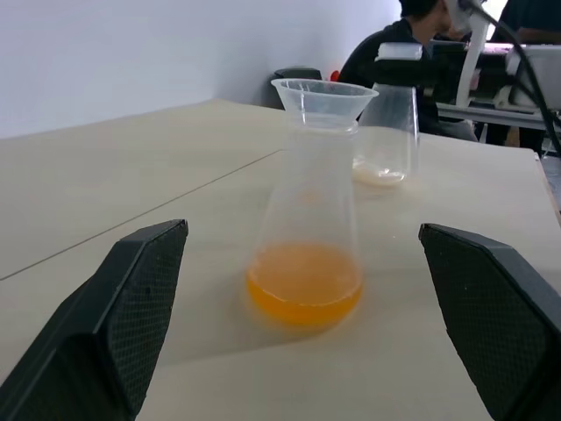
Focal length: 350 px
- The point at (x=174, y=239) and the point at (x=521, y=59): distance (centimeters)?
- approx. 28.2 cm
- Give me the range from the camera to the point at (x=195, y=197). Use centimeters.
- approx. 38.8 cm
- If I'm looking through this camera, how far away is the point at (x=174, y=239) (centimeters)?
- approx. 9.0 cm
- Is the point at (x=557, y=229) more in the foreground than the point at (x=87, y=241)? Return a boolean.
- false
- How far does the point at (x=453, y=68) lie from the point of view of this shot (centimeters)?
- approx. 26.2 cm
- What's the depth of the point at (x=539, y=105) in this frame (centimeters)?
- approx. 25.3 cm
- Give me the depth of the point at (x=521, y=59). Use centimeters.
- approx. 24.7 cm
